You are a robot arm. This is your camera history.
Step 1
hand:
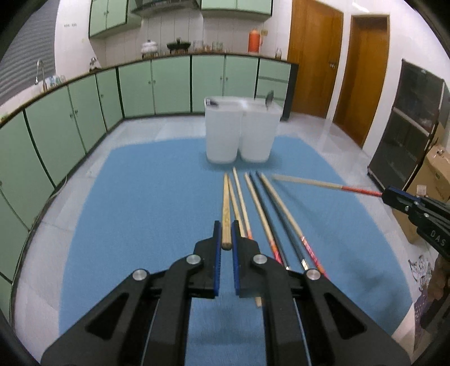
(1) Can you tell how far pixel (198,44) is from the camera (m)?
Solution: approx. 1.466 m
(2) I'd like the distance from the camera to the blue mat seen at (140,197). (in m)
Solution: approx. 0.282 m
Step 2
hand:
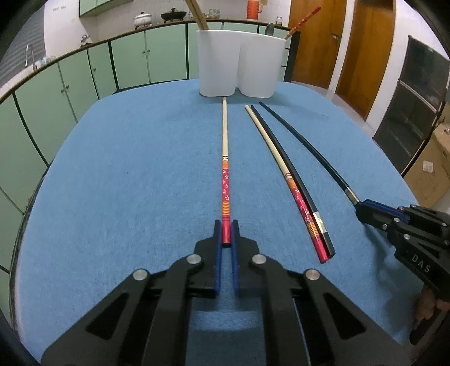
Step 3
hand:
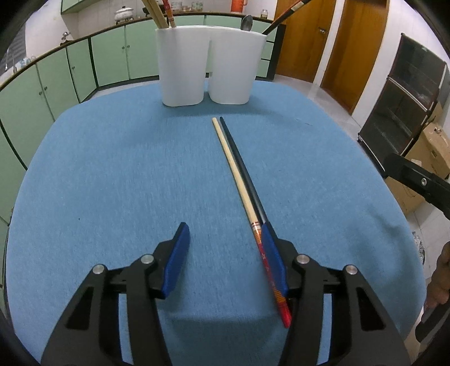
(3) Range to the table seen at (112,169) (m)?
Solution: approx. 0.154 m
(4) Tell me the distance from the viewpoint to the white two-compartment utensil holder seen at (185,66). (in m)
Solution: approx. 0.183 m
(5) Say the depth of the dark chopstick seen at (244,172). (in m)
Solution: approx. 0.164 m
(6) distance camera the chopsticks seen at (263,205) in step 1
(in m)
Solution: approx. 0.282 m
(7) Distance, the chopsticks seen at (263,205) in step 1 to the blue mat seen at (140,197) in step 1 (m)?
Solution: approx. 0.215 m
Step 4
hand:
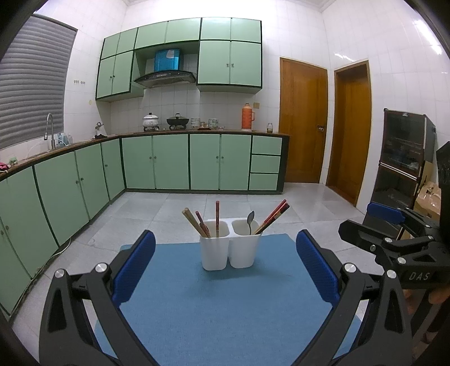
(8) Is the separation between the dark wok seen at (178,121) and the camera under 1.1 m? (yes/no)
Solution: no
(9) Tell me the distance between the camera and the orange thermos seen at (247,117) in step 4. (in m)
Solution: approx. 1.945 m
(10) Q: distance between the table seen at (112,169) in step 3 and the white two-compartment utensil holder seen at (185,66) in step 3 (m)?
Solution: approx. 0.157 m
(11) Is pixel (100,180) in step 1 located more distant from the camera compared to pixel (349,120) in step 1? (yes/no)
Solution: no
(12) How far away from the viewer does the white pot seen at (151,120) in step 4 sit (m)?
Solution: approx. 2.047 m
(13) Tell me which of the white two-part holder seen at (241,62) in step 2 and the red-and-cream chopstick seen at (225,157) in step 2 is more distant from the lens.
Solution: the white two-part holder
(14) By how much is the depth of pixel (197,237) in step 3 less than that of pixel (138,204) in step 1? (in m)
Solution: 0.145 m
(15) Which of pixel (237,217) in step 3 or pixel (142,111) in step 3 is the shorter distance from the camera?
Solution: pixel (237,217) in step 3
